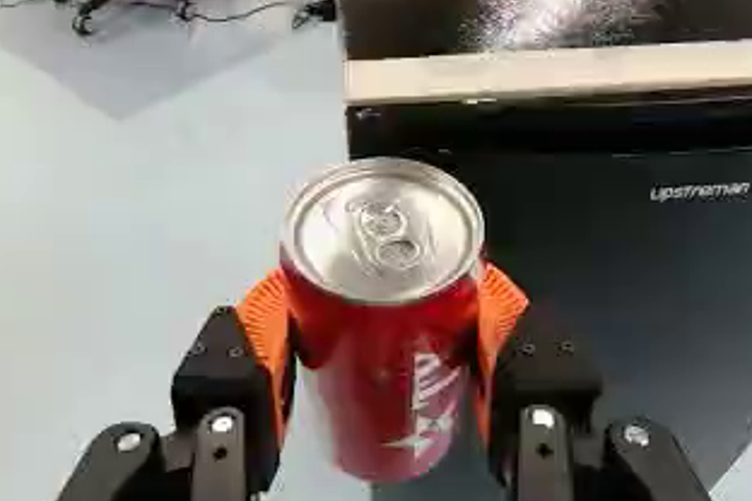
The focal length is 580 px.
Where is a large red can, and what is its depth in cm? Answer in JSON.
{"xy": [386, 234], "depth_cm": 15.8}
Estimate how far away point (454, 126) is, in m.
0.367
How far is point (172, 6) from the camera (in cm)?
243.2
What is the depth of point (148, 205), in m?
1.479
